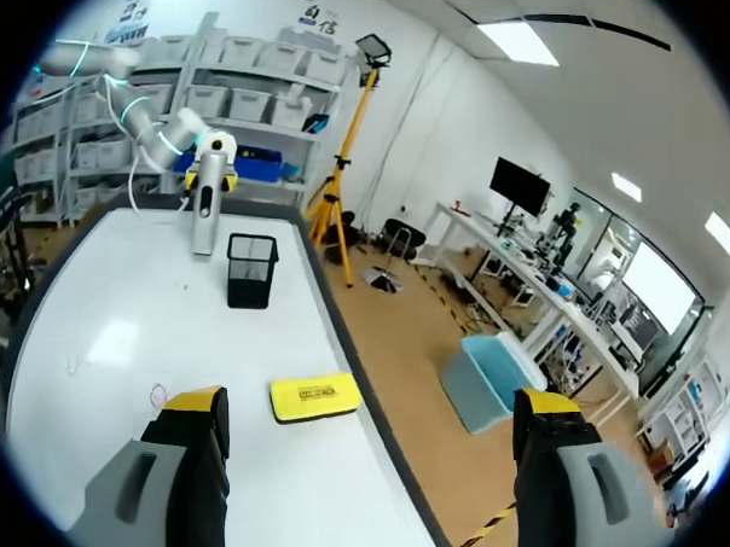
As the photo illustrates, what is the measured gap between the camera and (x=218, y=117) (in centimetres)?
132.4

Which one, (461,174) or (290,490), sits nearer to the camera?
(290,490)

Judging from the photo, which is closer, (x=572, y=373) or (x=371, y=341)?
(x=371, y=341)

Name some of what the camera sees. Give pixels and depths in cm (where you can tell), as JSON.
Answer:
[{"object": "mesh holder", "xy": [253, 271]}, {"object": "probe", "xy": [204, 217], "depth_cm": 36.4}, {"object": "eraser", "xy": [314, 399], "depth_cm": 27.2}]

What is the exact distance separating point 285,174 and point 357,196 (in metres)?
0.92

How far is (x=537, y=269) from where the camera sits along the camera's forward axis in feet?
5.54

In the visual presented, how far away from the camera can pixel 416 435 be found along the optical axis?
1.07 m

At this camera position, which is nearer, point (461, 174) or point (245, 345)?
point (245, 345)

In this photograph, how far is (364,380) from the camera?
1.174 ft

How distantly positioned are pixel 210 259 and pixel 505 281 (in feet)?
12.14

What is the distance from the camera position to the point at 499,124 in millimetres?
2646

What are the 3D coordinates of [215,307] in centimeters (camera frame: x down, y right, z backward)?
(5.3, -24.1, -35.9)

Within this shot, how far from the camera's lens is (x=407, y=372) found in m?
1.42

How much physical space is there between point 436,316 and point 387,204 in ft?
4.73

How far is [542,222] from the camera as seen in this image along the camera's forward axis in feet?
13.23

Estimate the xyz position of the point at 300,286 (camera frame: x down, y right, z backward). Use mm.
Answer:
(25, -125, -483)

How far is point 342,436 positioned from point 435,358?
148.2 cm

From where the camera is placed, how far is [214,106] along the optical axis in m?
1.24
